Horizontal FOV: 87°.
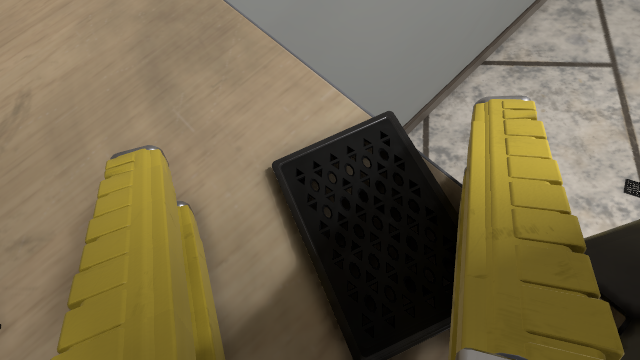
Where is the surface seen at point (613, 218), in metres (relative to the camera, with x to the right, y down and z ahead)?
(1.136, 0.149, 1.307)

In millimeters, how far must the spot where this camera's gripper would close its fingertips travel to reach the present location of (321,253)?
38

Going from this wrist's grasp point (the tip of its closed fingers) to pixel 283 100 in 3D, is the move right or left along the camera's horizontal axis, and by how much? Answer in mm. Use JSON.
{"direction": "left", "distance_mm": 20}

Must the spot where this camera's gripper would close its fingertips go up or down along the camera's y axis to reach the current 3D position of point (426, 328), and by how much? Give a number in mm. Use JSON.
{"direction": "down", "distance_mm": 62}

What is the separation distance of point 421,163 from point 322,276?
0.066 m

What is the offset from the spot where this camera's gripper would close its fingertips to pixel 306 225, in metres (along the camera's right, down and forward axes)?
(-0.006, 0.026, 0.000)

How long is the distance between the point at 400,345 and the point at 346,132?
93 mm

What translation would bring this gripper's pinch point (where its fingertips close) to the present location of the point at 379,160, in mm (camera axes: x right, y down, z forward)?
(27, -2, 8)

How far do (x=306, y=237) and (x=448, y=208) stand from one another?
0.061 meters

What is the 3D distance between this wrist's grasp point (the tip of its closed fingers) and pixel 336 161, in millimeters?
13

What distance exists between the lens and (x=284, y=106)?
18.1cm

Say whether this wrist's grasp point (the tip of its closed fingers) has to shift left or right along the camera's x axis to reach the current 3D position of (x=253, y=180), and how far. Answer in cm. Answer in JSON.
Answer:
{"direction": "left", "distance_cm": 3.3}

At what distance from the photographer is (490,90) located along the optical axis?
157.3 cm

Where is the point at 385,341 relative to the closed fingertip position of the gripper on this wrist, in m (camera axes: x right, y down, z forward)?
(0.025, 0.067, -0.020)

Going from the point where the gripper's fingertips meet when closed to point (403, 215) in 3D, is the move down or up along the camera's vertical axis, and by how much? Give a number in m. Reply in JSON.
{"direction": "down", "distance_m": 0.022}

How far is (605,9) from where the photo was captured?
5.494 feet

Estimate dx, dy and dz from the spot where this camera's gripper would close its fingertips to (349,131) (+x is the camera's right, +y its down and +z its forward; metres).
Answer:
(0.014, -0.017, 0.015)

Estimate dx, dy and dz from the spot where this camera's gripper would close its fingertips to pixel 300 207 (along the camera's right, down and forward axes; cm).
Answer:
(-0.9, 1.9, 0.4)

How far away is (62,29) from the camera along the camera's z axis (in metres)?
0.222

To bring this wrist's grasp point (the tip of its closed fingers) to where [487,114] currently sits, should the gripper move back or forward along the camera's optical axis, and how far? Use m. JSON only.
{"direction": "back", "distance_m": 0.029}
